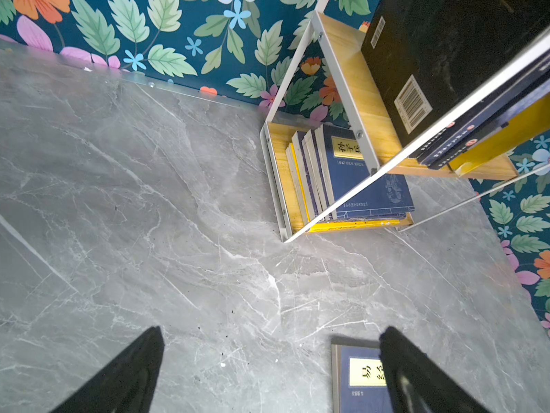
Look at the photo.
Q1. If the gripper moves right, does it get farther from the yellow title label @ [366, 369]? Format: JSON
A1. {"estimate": false}

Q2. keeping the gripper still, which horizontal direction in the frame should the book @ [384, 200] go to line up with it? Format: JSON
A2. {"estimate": "left"}

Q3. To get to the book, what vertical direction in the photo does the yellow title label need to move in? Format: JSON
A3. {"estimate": "up"}

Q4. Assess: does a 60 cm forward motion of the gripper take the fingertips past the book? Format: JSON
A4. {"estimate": true}

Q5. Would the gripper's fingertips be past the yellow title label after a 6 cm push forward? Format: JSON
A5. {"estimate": false}

